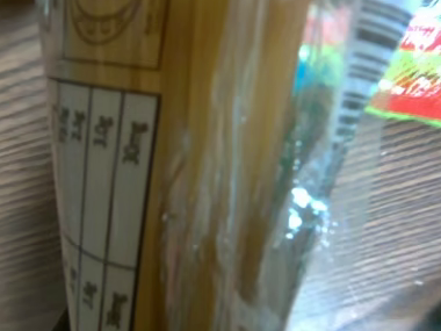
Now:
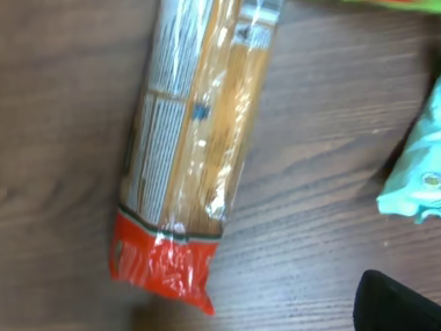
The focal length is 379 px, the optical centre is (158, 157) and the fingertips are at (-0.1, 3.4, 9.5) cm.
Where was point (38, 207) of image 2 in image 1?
out of view
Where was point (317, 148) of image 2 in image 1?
[338, 318]
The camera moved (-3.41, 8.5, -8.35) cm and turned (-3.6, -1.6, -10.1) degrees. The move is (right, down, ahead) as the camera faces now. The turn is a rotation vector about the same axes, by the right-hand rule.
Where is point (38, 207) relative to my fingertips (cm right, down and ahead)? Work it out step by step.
In image 1: out of view, so can't triangulate
Depth by eye ≈ 28.9 cm
Right of the camera = (x − centre x) × depth / focal length = (38 − 158) × 28.9 / 379 = -9.2 cm
Down from the camera = (y − centre y) × depth / focal length = (207 − 157) × 28.9 / 379 = 3.8 cm
Offset = (right, down, depth) − fingertips = (-9.2, 3.8, 28.9) − (-0.1, 3.4, 9.5) = (-9.1, 0.4, 19.4) cm
Is that point where the fingertips would close? no
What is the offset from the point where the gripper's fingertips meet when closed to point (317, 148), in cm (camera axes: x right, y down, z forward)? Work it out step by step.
In image 1: (338, 318)
Lens distortion: small
Without the rotation = (338, 318) rotated by (3.6, 1.6, 10.1) degrees = (317, 322)
Disparity in y = 322 − 148 = 174 px
Pixels from centre = 322 − 157 = 165 px
Depth = (focal length × move down − pixels from centre × move ahead) / disparity = (379 × 8.5 − 165 × (-8.35)) / 174 = (3221.5 − (-1377.75)) / 174 = 4599.25 / 174 = 26.4 cm
Right of the camera = (x − centre x) × depth / focal length = (317 − 158) × 26.4 / 379 = 11.1 cm
Down from the camera = (y − centre y) × depth / focal length = (148 − 157) × 26.4 / 379 = -0.6 cm
Offset = (right, down, depth) − fingertips = (11.1, -0.6, 26.4) − (-0.1, 3.4, 9.5) = (11.2, -4.0, 16.9) cm
Is that point where the fingertips would close? no
